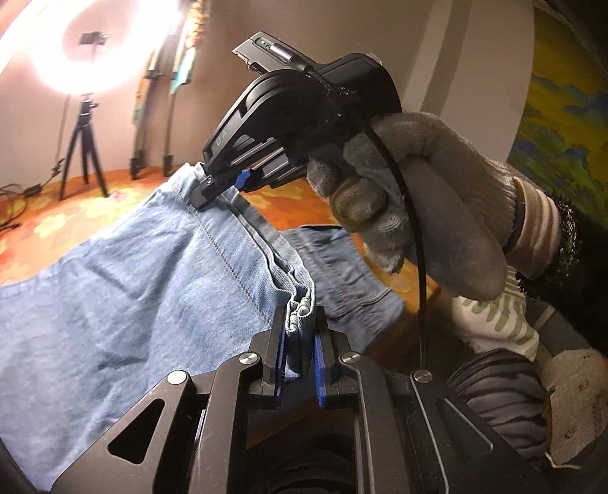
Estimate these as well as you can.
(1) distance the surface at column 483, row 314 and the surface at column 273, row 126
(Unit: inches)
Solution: 22.3 in.
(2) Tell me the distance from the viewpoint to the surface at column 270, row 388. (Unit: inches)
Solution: 2.6 in.
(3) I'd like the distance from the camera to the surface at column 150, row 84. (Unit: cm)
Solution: 37.5 cm.
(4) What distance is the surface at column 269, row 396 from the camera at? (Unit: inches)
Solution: 2.5 in.
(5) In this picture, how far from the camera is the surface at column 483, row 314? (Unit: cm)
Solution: 40.1 cm.
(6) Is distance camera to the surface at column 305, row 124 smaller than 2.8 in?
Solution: No.
